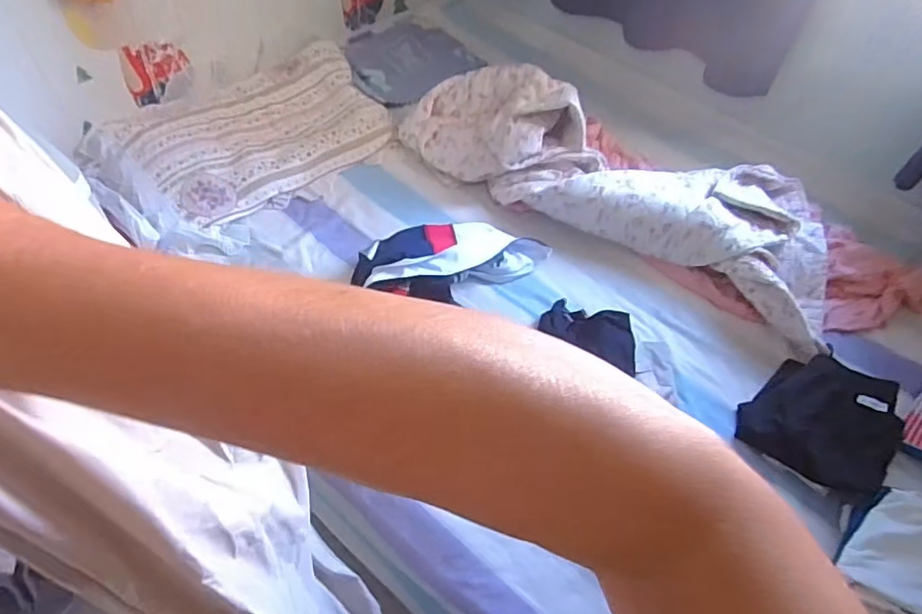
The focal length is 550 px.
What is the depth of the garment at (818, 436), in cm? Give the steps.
Edges: (738, 405), (885, 479)
True span ≈ 32.4 cm
Apparent span = sqrt((885 - 738)^2 + (479 - 405)^2) = 165 px
Distance = focal length * true span / apparent span = 550 * 32.4 / 165 = 108.0 cm
